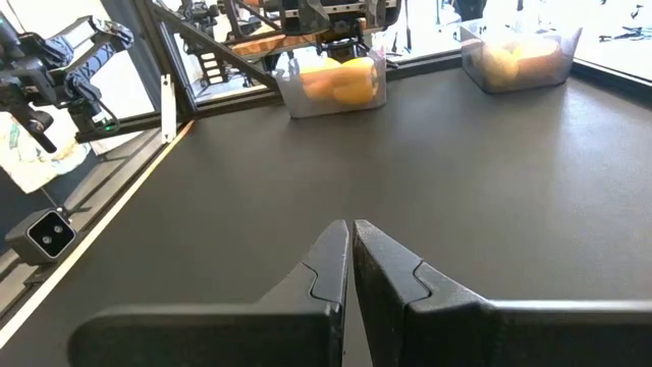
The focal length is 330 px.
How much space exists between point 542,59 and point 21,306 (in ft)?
2.482

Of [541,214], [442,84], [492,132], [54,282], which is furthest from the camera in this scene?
[442,84]

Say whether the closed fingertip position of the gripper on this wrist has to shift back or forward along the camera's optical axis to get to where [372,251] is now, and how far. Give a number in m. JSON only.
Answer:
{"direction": "back", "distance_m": 0.026}

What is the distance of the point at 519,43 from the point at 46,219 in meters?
0.720

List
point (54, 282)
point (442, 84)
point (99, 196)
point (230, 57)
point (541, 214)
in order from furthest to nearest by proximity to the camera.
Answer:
point (230, 57) → point (442, 84) → point (99, 196) → point (54, 282) → point (541, 214)

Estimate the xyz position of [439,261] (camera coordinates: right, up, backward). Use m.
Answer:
(0.095, -0.064, -0.274)

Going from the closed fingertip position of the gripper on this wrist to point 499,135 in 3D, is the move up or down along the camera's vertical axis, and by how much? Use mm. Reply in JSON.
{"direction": "up", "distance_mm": 85}

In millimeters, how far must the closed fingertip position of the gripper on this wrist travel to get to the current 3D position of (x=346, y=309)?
150

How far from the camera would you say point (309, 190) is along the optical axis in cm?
41.4

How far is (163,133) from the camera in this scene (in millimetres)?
728

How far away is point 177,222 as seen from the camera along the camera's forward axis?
412mm

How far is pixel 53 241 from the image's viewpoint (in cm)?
39.7

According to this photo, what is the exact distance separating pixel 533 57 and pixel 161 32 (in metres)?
0.742

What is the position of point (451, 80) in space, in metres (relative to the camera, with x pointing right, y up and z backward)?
(0.261, 0.215, -0.678)

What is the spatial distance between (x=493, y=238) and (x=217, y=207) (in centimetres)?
31.7

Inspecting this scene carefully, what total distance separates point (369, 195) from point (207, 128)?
0.495 metres

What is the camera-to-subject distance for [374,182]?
1.308 feet

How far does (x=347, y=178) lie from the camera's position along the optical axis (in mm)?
418

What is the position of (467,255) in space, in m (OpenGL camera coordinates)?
(0.117, -0.058, -0.270)

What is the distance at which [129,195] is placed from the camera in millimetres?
519

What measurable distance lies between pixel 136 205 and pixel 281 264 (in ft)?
0.983

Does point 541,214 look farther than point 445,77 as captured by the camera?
No

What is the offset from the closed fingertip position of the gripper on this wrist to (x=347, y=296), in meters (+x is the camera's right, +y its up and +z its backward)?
(0.006, -0.066, -0.140)

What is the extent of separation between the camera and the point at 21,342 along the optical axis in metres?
0.288

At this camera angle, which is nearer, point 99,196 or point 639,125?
point 639,125

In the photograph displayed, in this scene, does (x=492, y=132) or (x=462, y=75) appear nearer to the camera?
(x=492, y=132)

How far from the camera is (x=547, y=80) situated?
1.781 feet
